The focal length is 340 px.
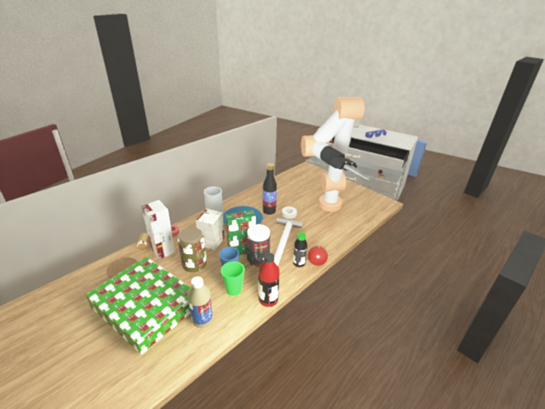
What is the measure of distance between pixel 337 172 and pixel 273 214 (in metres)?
0.33

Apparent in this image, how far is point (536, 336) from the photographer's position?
1.81 meters

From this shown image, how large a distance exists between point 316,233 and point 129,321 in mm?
760

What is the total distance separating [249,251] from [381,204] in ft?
2.39

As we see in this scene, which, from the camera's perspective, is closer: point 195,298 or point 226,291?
point 195,298

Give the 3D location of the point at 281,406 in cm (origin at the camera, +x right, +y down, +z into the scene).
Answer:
(3.9, 88.8, 148.6)

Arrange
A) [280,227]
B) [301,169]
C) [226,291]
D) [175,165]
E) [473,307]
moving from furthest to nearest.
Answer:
[473,307], [301,169], [175,165], [280,227], [226,291]

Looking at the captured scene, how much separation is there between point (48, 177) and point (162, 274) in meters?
1.33

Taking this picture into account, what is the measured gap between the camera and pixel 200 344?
95.5cm

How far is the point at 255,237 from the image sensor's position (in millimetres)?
1143

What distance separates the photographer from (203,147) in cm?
168.1

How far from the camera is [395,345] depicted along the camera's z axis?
68.79 inches

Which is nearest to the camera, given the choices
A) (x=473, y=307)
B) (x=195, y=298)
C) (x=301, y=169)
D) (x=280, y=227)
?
(x=195, y=298)

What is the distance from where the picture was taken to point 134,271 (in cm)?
110.7

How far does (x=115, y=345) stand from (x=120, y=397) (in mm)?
155

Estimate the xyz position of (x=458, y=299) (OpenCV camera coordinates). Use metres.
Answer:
(1.111, 0.567, 2.012)

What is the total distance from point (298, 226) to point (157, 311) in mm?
648

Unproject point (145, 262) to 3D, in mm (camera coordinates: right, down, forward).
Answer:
(-432, 195, 1144)

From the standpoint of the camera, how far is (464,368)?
165.2 centimetres

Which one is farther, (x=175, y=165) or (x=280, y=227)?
(x=175, y=165)

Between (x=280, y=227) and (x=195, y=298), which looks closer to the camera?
(x=195, y=298)

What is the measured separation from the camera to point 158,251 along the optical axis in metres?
1.22

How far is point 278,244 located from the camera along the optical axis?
1288mm
